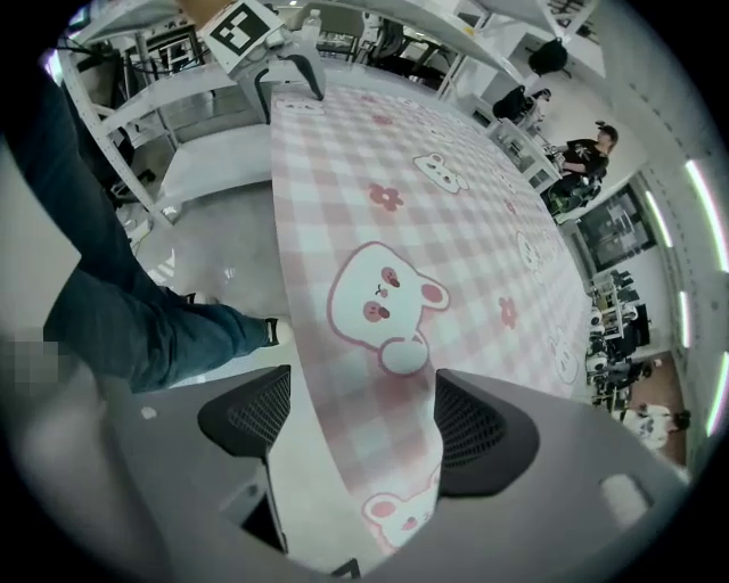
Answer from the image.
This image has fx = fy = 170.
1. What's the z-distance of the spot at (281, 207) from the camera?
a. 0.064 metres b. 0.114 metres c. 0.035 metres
b.
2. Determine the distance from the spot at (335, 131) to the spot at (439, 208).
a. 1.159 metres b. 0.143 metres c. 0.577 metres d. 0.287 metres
b.
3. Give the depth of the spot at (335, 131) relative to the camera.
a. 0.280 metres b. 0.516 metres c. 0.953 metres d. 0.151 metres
d.
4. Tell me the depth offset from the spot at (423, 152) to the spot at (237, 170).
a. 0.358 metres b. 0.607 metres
b.
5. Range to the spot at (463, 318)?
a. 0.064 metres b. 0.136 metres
b.
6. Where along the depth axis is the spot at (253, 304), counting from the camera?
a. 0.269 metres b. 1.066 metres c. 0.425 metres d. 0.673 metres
d.
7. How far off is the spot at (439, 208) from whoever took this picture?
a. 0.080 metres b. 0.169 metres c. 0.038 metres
b.
